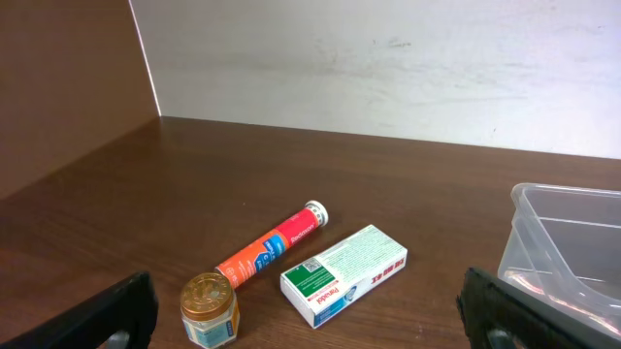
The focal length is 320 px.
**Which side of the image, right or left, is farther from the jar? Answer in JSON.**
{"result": "right"}

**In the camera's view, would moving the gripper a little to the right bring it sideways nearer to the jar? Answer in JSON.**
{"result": "no"}

